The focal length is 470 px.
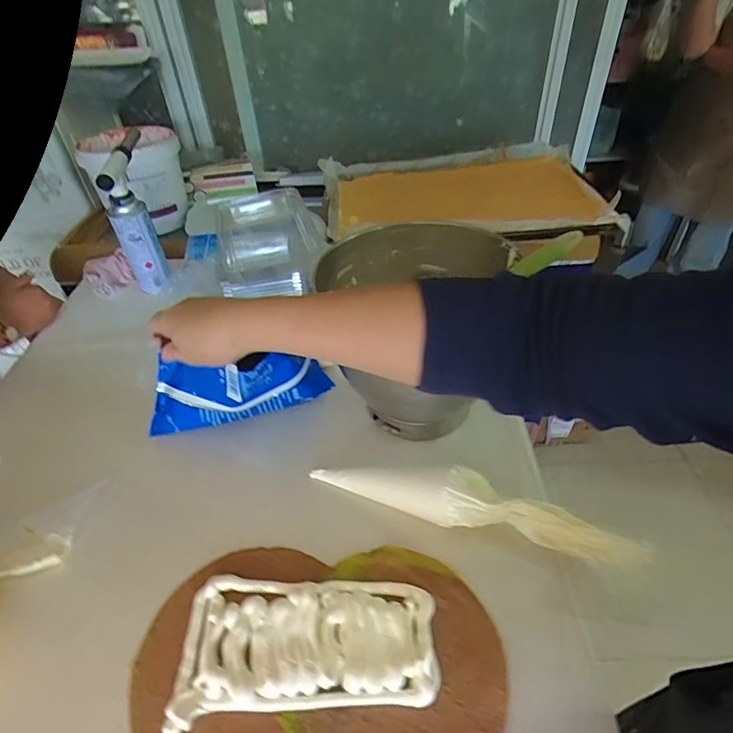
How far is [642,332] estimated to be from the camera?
26.5 centimetres

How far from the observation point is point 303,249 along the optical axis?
0.699m

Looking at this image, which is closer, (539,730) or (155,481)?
(539,730)

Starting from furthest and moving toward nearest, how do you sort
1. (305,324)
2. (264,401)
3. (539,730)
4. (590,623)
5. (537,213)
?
(537,213) → (264,401) → (590,623) → (539,730) → (305,324)

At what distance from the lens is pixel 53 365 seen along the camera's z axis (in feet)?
2.490

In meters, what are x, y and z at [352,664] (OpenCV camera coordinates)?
(-0.013, 0.271, 0.427)

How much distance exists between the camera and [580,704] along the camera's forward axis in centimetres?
40.7

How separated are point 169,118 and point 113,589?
4.513ft

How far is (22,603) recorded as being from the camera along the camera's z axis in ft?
1.612

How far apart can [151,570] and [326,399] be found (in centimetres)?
29.0

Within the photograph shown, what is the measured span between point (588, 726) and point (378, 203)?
1170mm

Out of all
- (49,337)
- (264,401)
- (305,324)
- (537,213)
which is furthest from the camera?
(537,213)

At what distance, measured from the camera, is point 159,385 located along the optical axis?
2.079 feet

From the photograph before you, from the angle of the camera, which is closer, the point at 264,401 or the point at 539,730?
the point at 539,730

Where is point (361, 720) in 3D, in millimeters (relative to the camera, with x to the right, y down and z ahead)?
(-5, 306, 405)

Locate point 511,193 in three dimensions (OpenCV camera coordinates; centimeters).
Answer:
(33.8, -40.6, 109.7)

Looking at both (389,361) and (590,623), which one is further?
(590,623)

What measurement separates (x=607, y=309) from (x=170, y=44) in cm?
147.8

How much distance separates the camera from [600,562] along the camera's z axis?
47.2cm

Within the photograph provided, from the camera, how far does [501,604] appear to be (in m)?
0.469

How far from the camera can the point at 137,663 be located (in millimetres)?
443

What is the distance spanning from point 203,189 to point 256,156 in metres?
0.370

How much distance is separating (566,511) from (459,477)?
0.114 metres
